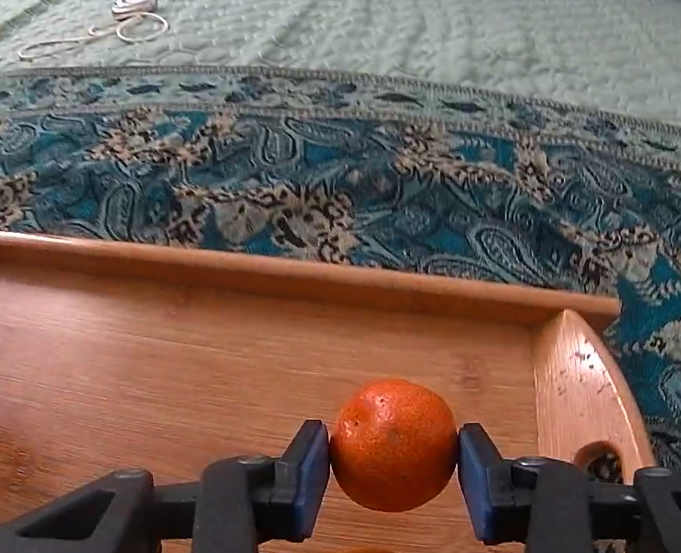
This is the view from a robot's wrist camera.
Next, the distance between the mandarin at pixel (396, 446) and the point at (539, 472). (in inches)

roughly 1.6 inches

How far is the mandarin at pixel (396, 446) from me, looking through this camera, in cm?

roughly 12.8 centimeters

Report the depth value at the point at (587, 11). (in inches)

roughly 28.4 inches

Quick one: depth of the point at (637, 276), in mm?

roughly 291 millimeters

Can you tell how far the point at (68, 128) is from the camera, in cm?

roughly 42.1 centimeters

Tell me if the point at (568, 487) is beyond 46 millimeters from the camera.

yes

